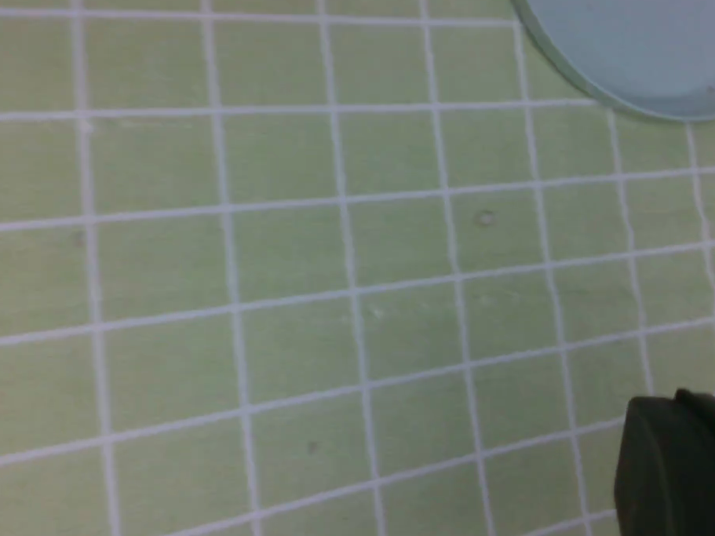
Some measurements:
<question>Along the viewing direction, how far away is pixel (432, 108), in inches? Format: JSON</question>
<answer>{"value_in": 12.9}</answer>
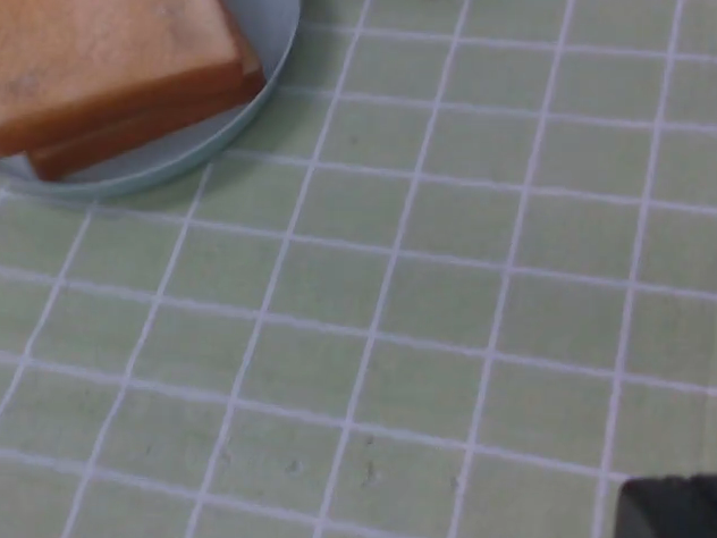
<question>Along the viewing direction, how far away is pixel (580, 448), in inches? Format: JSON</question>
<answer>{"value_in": 15.1}</answer>
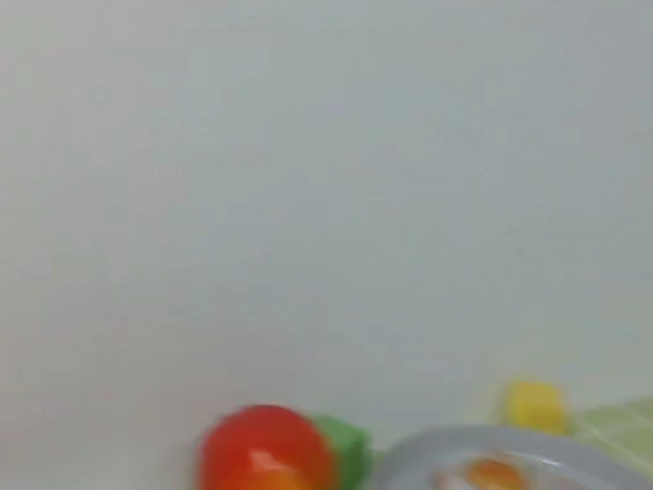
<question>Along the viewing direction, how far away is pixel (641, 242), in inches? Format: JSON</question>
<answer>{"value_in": 31.4}</answer>
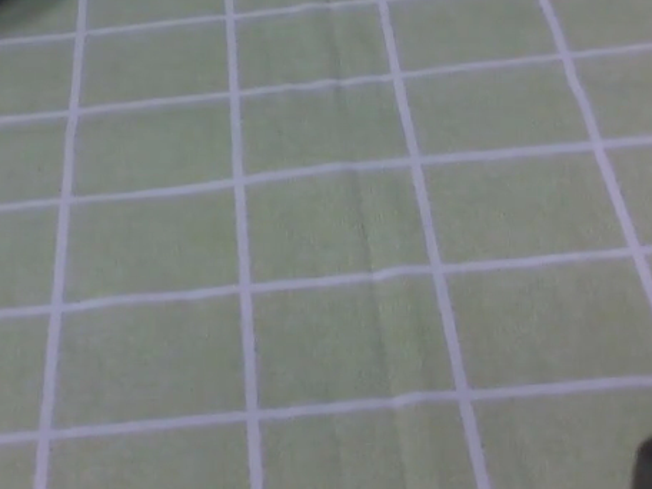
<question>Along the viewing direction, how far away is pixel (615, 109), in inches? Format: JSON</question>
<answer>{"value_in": 14.3}</answer>
